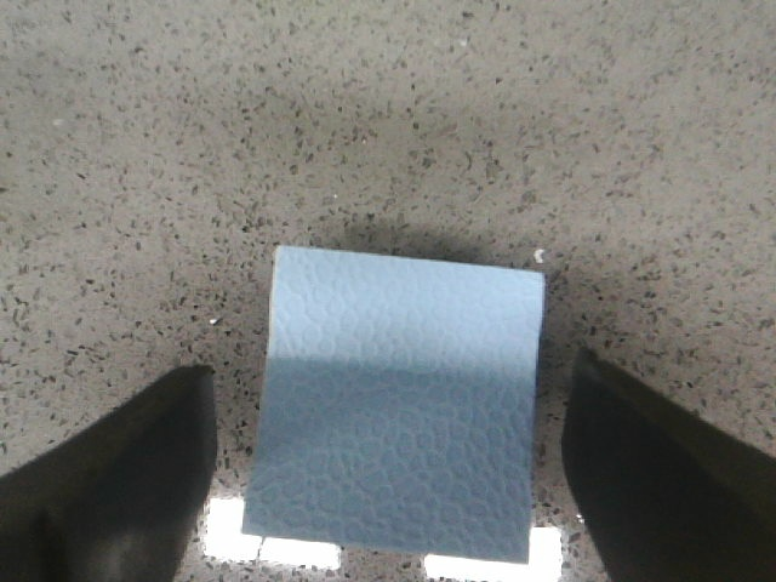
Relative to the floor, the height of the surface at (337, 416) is 62 mm.
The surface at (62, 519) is 122 mm above the floor.
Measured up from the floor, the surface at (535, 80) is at 0 mm.
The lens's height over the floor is 190 mm.
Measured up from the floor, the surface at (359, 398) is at 62 mm.
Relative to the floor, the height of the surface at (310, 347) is 62 mm.
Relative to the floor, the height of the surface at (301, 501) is 62 mm.
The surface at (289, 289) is 62 mm above the floor.
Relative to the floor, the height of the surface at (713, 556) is 115 mm.
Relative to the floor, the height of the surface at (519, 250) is 0 mm.
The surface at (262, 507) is 62 mm above the floor.
